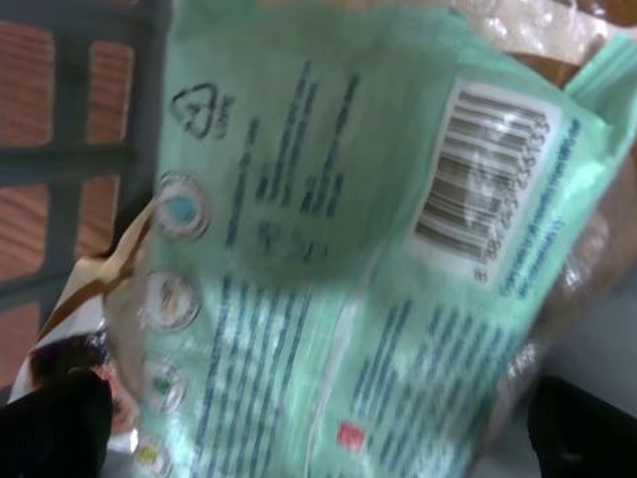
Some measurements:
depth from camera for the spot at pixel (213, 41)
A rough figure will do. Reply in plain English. That's 7 cm.
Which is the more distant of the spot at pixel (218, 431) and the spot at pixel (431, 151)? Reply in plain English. That's the spot at pixel (218, 431).
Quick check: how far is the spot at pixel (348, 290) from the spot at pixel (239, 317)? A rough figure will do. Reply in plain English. Just about 2 cm.
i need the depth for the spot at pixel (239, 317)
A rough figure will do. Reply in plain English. The spot at pixel (239, 317) sits about 8 cm away.
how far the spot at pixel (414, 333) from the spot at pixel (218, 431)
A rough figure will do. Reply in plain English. approx 5 cm
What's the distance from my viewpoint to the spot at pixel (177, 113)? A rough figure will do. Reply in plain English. Close to 8 cm.
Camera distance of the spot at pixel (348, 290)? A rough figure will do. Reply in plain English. The depth is 8 cm.
